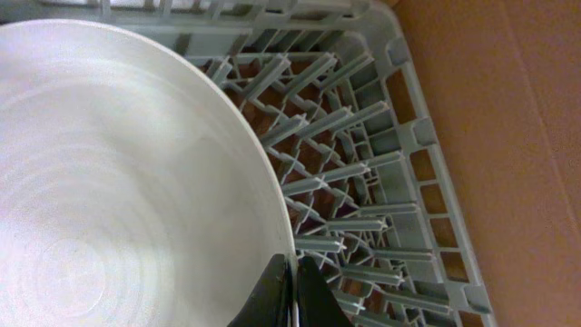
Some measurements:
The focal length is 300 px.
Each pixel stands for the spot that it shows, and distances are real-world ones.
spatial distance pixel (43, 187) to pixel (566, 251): 41.3 cm
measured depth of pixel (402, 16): 35.4 cm
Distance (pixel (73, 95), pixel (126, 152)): 3.5 cm
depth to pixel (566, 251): 27.8 cm
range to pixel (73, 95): 13.7 cm
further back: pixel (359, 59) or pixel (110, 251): pixel (359, 59)
